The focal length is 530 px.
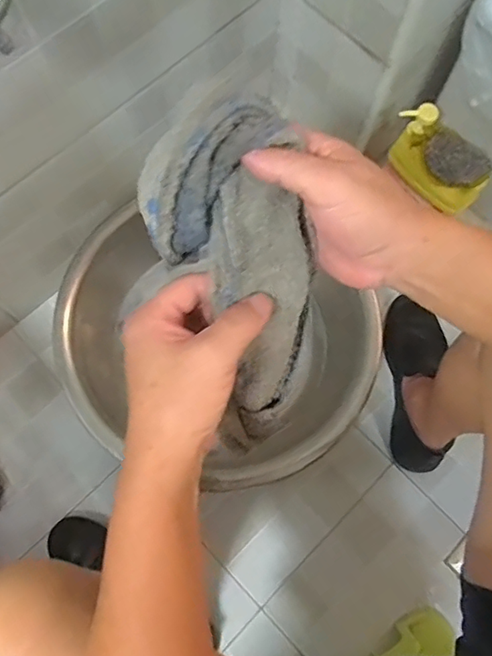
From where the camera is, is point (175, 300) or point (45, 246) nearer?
point (175, 300)

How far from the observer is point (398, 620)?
30.70 inches

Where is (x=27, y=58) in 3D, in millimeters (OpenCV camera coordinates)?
(-219, -270, 523)

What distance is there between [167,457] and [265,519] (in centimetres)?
55.8

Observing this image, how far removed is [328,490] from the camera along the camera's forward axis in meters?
0.825

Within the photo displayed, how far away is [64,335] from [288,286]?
46.7 cm

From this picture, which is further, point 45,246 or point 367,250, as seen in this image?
point 45,246

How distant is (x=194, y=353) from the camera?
0.313 meters

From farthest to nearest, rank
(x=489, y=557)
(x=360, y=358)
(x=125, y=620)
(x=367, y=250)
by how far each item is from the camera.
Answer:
(x=360, y=358) > (x=489, y=557) > (x=367, y=250) > (x=125, y=620)

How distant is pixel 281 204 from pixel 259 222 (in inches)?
0.78

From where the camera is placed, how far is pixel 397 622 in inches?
30.67

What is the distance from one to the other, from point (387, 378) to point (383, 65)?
0.469 metres

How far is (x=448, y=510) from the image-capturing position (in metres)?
0.833

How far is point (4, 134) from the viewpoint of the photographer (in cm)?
56.8

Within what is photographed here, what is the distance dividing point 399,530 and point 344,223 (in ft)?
2.083

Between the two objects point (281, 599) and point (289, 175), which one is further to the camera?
point (281, 599)

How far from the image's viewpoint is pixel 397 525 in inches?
31.88

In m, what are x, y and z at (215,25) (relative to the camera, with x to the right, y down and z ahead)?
(-0.038, -0.373, 0.649)

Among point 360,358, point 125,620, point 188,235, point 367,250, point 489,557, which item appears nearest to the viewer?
point 125,620

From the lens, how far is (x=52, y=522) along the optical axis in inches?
31.35

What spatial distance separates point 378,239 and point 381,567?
0.646m

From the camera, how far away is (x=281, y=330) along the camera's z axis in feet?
1.288

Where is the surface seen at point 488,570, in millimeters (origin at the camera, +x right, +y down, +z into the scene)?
(206, 207, 458)
